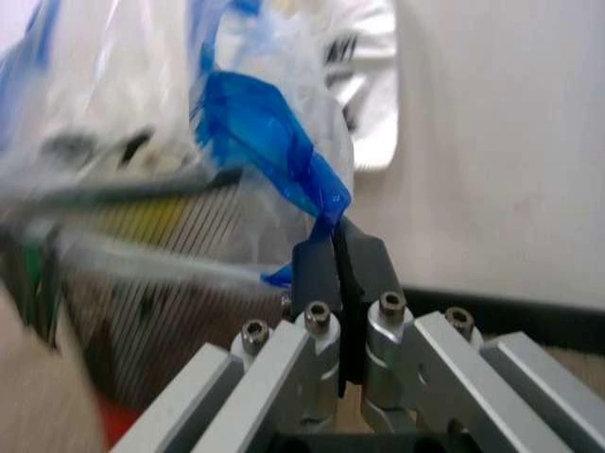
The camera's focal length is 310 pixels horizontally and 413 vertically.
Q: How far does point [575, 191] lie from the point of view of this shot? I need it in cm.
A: Its depth is about 37.8 centimeters.
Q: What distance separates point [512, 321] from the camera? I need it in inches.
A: Approximately 17.2 inches.
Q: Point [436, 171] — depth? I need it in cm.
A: 43.2 centimeters or so.
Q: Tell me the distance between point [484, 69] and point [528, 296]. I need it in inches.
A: It's about 9.5 inches.
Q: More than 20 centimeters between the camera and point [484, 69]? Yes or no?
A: Yes.
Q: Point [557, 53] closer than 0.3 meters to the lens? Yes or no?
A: No.
